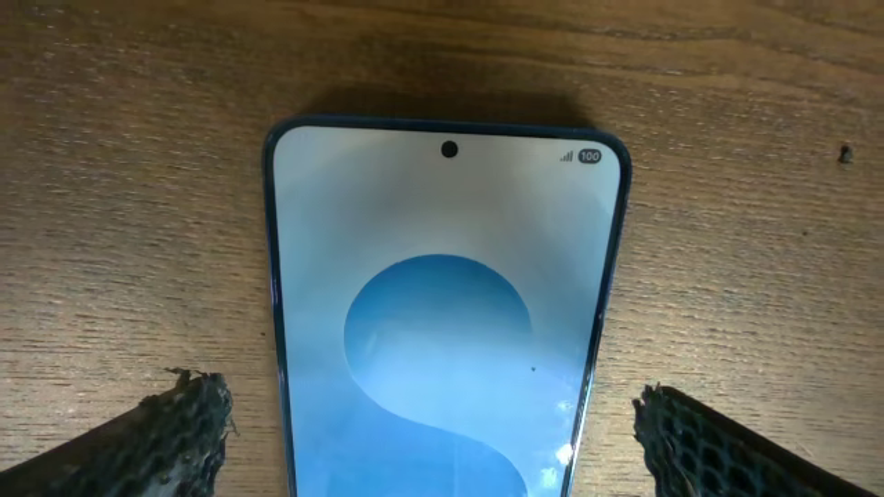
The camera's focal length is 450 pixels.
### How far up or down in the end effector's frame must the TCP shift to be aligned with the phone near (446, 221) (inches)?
1.4 up

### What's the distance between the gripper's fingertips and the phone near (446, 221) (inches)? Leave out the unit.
1.6

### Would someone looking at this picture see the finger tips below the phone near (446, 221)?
yes

